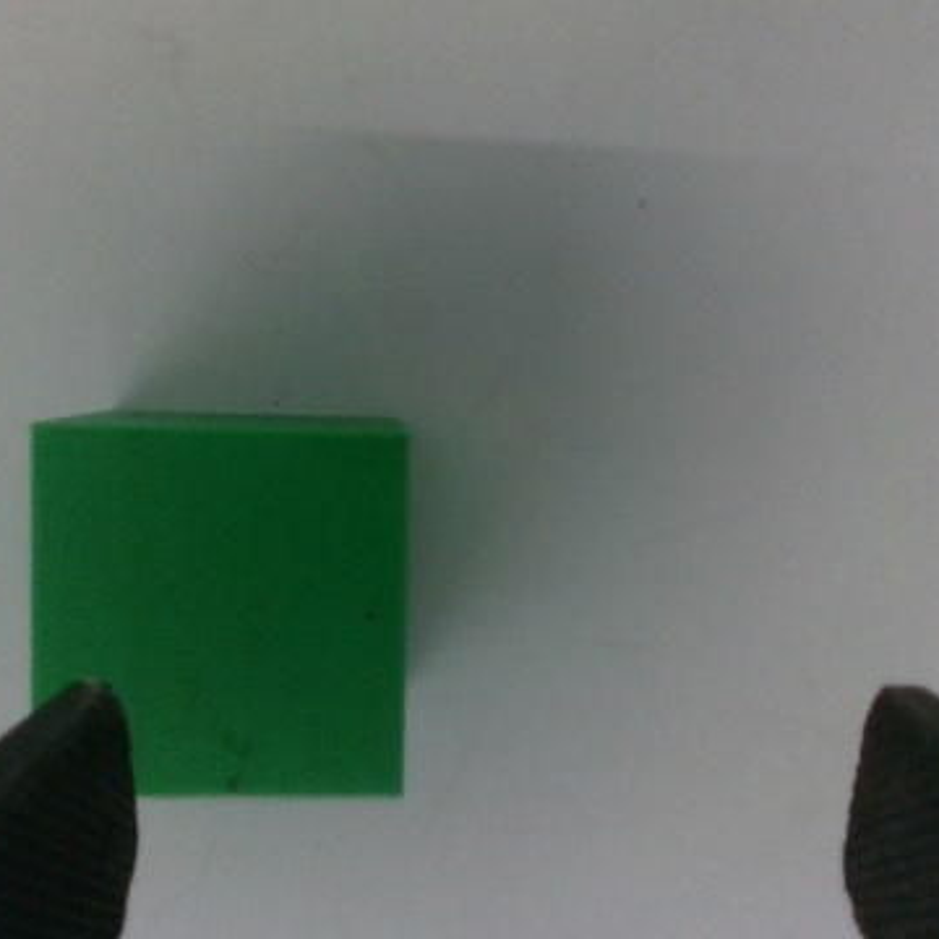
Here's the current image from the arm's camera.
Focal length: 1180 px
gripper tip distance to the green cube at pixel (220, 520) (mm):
55
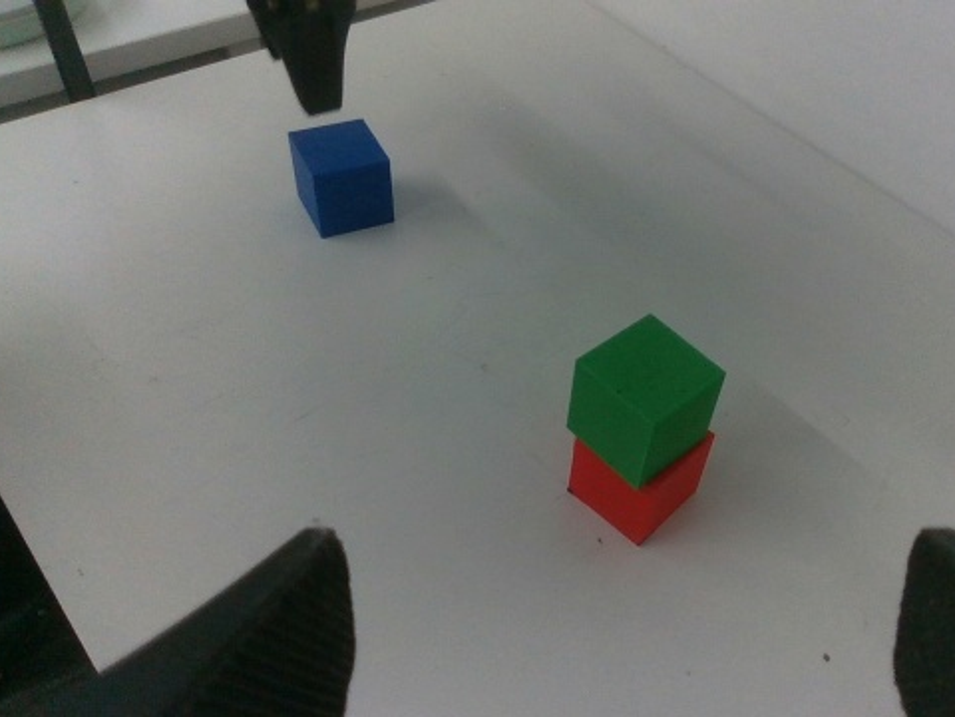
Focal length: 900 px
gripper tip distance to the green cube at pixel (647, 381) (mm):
281
